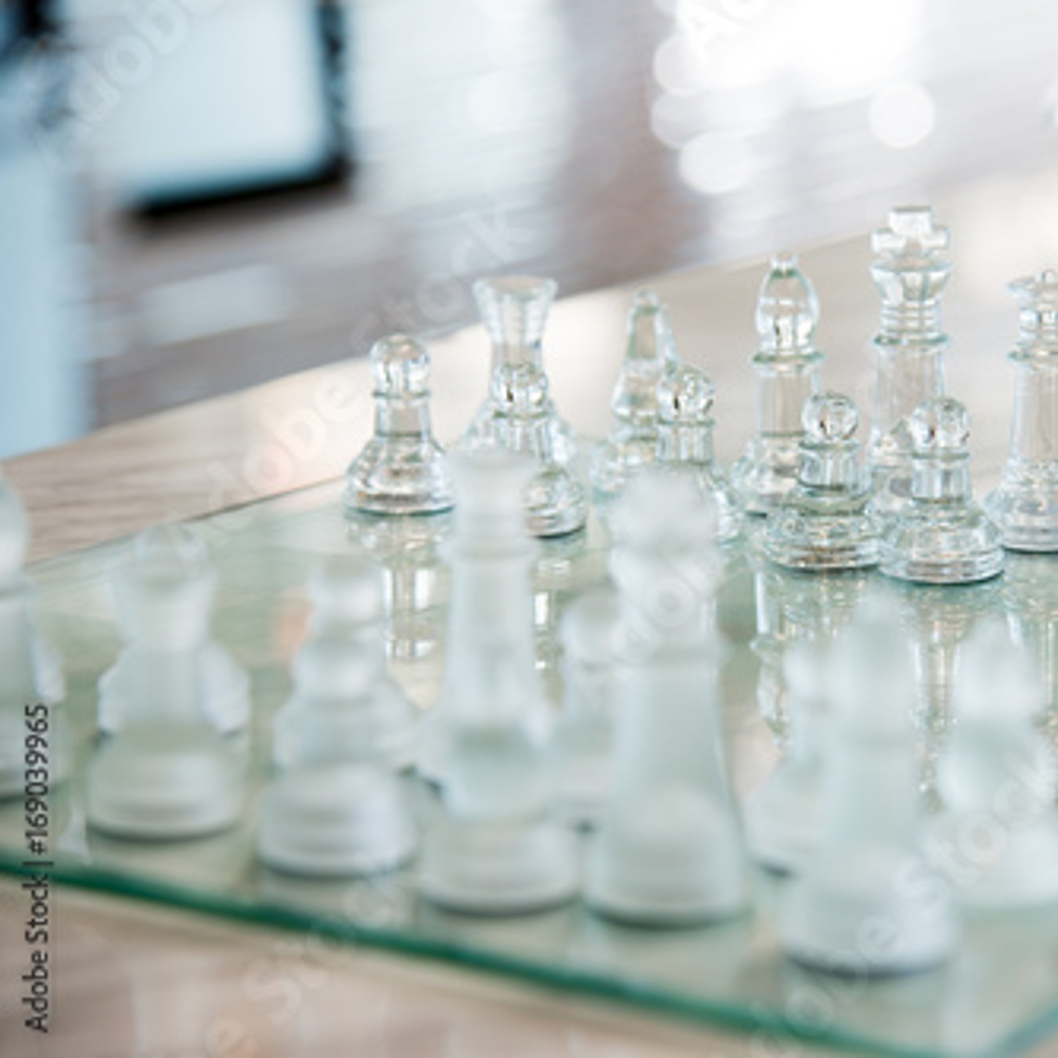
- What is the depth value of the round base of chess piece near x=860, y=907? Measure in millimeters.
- Depth: 592 millimeters.
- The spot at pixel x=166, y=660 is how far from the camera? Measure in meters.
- 0.650 meters from the camera.
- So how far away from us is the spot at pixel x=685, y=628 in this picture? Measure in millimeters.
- Depth: 614 millimeters.
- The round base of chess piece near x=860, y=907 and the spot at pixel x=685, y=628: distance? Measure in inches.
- My estimate is 1.9 inches.
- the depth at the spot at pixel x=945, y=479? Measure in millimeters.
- That's 798 millimeters.
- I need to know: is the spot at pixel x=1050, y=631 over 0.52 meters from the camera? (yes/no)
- Yes.
